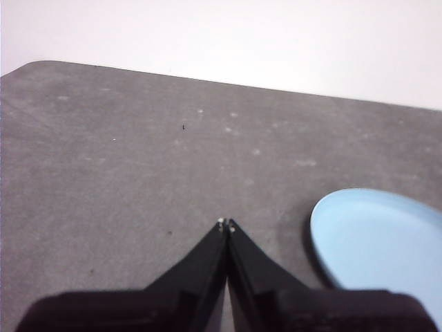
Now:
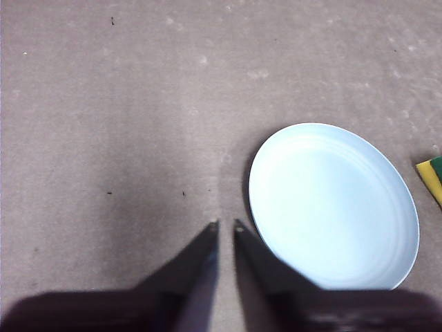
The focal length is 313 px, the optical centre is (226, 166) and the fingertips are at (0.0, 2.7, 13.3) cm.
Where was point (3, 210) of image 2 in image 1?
[68, 236]
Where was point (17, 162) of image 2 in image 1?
[91, 203]
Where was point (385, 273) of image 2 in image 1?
out of view
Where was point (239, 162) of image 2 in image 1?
[297, 221]
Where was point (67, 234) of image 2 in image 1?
[124, 262]
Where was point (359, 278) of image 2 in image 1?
out of view
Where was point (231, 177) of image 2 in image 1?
[289, 232]
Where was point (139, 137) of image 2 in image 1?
[200, 195]
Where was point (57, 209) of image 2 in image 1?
[119, 240]
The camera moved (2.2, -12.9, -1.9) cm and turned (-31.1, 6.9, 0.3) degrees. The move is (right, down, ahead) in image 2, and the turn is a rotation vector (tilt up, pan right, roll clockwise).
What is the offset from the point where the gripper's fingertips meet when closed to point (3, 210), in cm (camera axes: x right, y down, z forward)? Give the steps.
Match in image 1: (68, 236)
Lens distortion: small
Corrected for the turn = (68, 236) rotated by (31.1, -6.9, -0.3) degrees = (11, 61)
Parallax in y = 61 - 210 = -149 px
Pixels from centre = 61 - 166 = -105 px
Depth = (focal length * move down - pixels from centre * move ahead) / parallax = (313 * (-12.9) - (-105) * (-1.9)) / (-149) = (-4037.7 - 199.5) / (-149) = -4237.2 / (-149) = 28.4 cm
Right of the camera = (x - centre x) * depth / focal length = (3 - 226) * 28.4 / 313 = -20.2 cm
Down from the camera = (y - centre y) * depth / focal length = (210 - 166) * 28.4 / 313 = 4.0 cm
Offset = (right, down, depth) - fingertips = (-20.2, 4.0, 28.4) - (0.0, 2.7, 13.3) = (-20.2, 1.3, 15.1) cm
Would closing now pinch that exact spot? no
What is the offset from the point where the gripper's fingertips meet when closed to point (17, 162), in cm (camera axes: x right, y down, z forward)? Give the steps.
Match in image 1: (91, 203)
Lens distortion: small
Corrected for the turn = (91, 203) rotated by (31.1, -6.9, -0.3) degrees = (27, 21)
Parallax in y = 21 - 162 = -141 px
Pixels from centre = 21 - 166 = -145 px
Depth = (focal length * move down - pixels from centre * move ahead) / parallax = (313 * (-12.9) - (-145) * (-1.9)) / (-141) = (-4037.7 - 275.5) / (-141) = -4313.2 / (-141) = 30.6 cm
Right of the camera = (x - centre x) * depth / focal length = (17 - 226) * 30.6 / 313 = -20.4 cm
Down from the camera = (y - centre y) * depth / focal length = (162 - 166) * 30.6 / 313 = -0.4 cm
Offset = (right, down, depth) - fingertips = (-20.4, -0.4, 30.6) - (0.0, 2.7, 13.3) = (-20.4, -3.1, 17.3) cm
Would closing now pinch that exact spot? no
